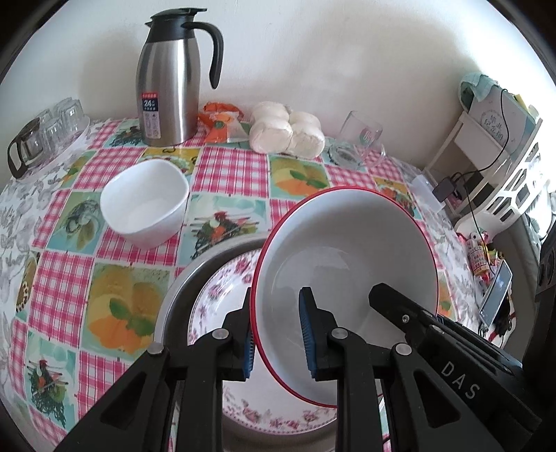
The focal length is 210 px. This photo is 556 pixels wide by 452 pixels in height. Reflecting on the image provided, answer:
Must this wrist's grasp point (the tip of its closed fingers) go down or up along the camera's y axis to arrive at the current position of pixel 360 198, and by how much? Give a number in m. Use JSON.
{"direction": "up", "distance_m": 0.059}

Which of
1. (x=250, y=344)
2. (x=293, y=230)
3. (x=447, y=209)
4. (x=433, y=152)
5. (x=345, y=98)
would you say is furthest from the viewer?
(x=433, y=152)

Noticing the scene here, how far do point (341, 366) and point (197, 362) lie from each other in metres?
0.050

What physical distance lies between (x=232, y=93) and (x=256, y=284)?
0.525 metres

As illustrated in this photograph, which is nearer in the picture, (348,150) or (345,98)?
(348,150)

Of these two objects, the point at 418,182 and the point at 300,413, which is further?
the point at 418,182

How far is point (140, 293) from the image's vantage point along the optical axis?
8.31 inches

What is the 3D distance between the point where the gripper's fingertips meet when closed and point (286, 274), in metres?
0.015

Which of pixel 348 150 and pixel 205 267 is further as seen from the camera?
pixel 348 150

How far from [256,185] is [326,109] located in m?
0.339

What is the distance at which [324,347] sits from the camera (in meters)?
0.073

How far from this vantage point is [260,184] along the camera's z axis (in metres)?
0.349

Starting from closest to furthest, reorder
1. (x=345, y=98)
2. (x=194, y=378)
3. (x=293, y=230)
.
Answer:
(x=194, y=378), (x=293, y=230), (x=345, y=98)

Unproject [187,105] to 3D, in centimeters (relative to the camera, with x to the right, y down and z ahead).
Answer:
(-17.0, -25.2, 31.9)

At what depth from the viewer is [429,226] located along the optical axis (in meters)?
0.421

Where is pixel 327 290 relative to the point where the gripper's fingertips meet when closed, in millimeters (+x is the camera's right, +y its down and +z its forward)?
(37, 3, 19)

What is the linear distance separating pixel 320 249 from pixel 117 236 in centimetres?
27.0

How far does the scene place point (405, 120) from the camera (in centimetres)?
49.5

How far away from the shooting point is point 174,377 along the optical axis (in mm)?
62

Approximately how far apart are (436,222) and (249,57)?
616 mm

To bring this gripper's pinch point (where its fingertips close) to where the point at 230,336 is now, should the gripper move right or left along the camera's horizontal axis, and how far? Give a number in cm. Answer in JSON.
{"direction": "left", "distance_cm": 1.8}

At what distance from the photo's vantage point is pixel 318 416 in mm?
142

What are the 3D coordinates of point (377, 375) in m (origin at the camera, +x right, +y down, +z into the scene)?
(0.038, 0.052, 0.063)

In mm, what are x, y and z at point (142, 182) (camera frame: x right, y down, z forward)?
(-190, -80, 250)

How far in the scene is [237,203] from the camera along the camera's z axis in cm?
31.8

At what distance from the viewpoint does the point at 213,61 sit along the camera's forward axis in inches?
9.71

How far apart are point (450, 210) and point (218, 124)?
70.1 centimetres
